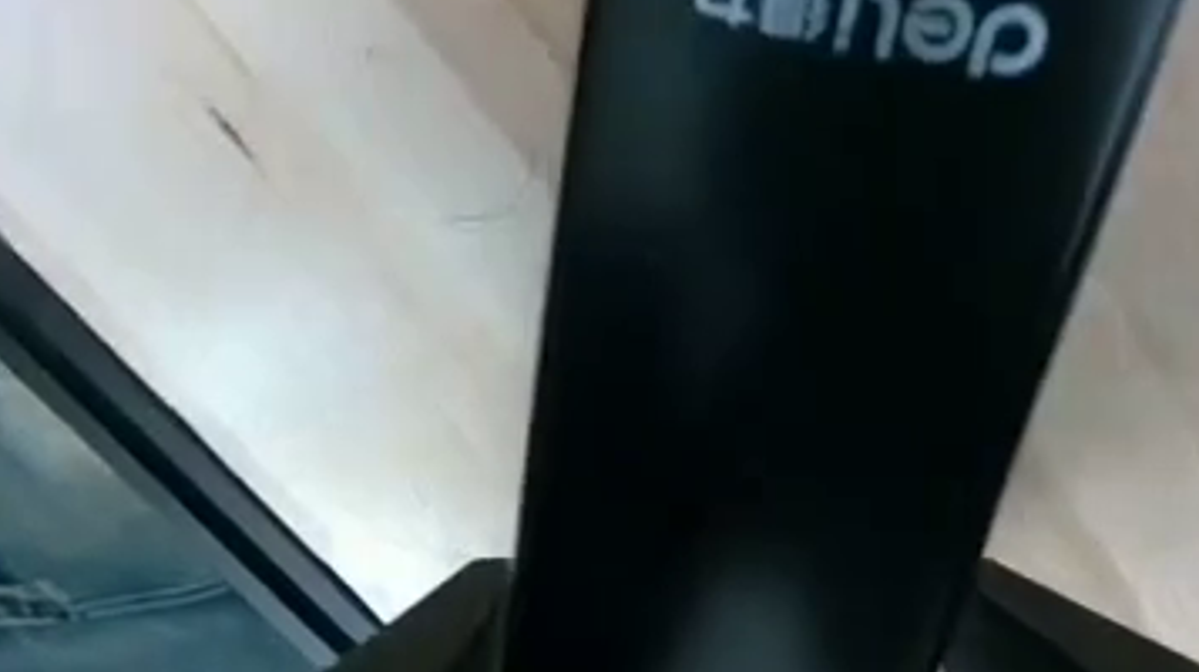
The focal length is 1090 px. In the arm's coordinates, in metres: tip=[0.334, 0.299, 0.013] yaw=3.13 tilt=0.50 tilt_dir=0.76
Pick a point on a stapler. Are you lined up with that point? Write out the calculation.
Stapler: at (824, 337)
Where the gripper would land: (753, 611)
Gap right in the image ≈ 0.006 m
Gap up in the image ≈ 0.043 m
Image right, in the arm's axes = (cos(yaw), sin(yaw)) = (cos(3.13), sin(3.13)) = (-1.000, 0.012)
Image up, in the arm's axes = (-sin(yaw), cos(yaw)) = (-0.012, -1.000)
Move = gap right × image right + gap up × image up = 0.006 × (-1.000, 0.012) + 0.043 × (-0.012, -1.000) = (-0.007, -0.043) m
Target = tip + move = (0.334, 0.299) + (-0.007, -0.043) = (0.327, 0.256) m
Distance to move = √((-0.007)² + (-0.043)²) = 0.044 m
Lined up (within 0.02 m)? 0.044 ≥ 0.02, so no
